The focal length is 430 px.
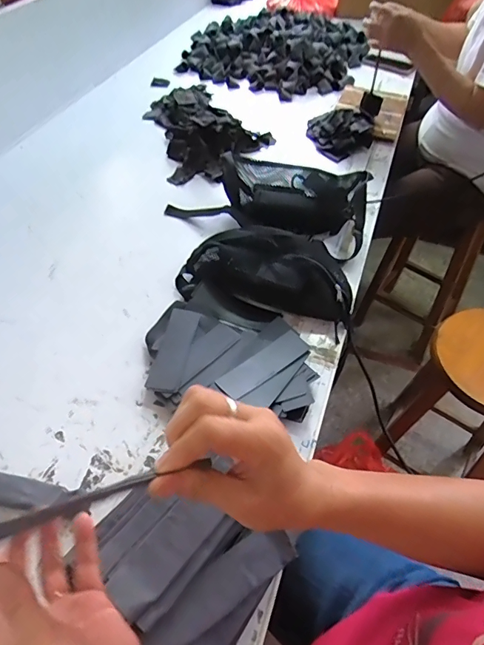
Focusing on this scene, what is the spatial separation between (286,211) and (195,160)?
30.2 cm

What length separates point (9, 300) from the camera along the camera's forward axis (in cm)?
71.8

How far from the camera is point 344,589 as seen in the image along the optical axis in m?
0.531

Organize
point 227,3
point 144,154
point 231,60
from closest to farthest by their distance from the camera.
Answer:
point 144,154 → point 231,60 → point 227,3

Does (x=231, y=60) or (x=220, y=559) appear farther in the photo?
(x=231, y=60)

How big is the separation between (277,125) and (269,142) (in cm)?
14.0

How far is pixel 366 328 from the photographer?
1.775 m

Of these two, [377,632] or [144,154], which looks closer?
[377,632]

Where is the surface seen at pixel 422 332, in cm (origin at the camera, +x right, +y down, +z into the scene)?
(68.7, 3.8, 163.9)

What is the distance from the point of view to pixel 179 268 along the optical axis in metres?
0.767

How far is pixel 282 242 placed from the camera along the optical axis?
730 millimetres

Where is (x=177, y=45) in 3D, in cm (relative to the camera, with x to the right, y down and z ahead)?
(-21.1, -91.3, 142.3)

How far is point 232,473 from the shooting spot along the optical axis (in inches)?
11.21

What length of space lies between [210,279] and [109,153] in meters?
0.540

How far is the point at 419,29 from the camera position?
0.930 meters

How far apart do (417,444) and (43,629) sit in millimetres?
1343

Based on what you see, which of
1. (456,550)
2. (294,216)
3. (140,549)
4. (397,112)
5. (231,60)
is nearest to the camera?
(456,550)

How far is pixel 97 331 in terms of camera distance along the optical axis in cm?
68.9

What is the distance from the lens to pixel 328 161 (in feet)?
3.428

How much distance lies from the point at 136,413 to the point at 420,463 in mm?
1118

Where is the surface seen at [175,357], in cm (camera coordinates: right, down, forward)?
(-10.0, 5.3, 64.5)

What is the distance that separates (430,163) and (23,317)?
3.423 feet

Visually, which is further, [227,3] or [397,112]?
[227,3]
